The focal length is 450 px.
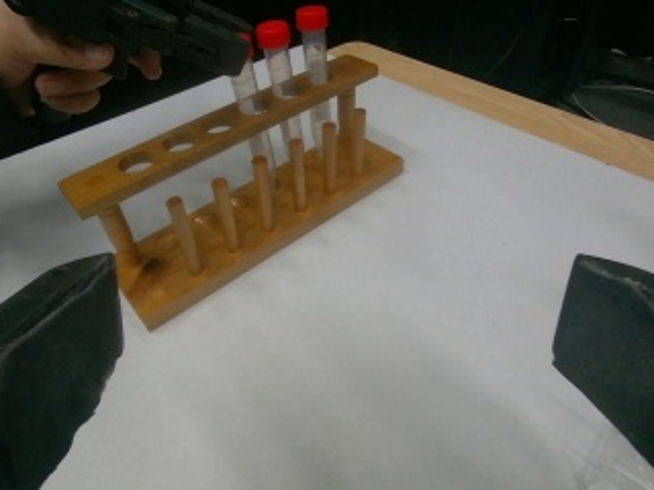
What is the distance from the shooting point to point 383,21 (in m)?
1.510

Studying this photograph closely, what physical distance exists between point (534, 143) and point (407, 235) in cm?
17.0

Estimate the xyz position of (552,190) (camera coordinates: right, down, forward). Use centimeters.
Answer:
(17.6, -4.2, 36.1)

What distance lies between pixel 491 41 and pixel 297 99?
134.0 cm

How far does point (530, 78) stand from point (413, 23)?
0.422 metres

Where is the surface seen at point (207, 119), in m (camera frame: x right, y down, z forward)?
(-0.081, -0.085, 0.293)

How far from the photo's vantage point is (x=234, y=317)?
0.282m

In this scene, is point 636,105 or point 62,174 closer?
point 62,174

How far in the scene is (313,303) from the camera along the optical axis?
0.950ft

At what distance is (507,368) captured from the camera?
25.3cm

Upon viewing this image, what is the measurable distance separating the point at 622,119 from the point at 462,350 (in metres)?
1.691

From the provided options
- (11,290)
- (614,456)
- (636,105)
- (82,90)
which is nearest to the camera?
(614,456)

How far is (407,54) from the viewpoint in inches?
59.89

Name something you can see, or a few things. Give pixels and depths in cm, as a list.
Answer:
- rack (207,143): 27.2 cm

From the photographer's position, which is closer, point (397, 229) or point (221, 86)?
point (397, 229)

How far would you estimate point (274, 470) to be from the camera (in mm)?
215

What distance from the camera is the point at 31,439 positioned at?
0.190 feet

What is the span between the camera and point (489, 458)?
0.220 metres
